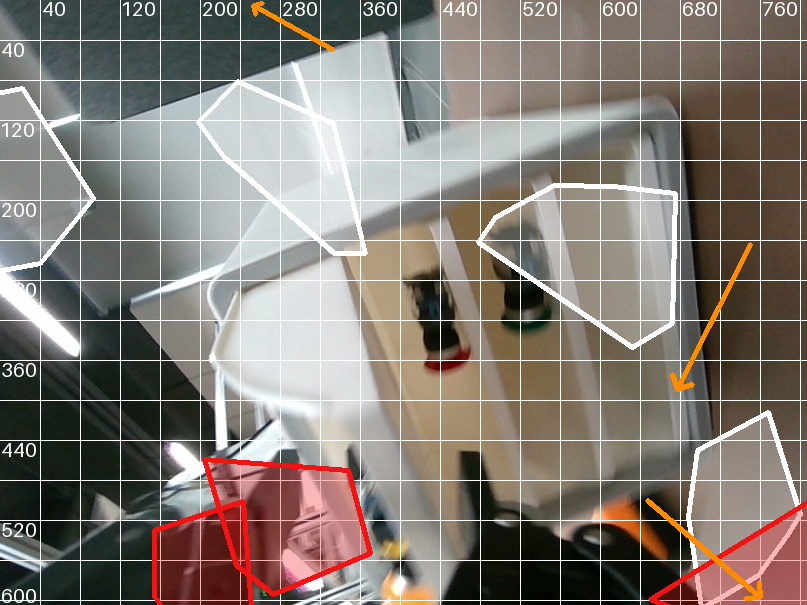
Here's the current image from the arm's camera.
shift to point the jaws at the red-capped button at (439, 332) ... Right 1.4 inches, up 0.9 inches
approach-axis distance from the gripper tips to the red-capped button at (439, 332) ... 8.8 inches
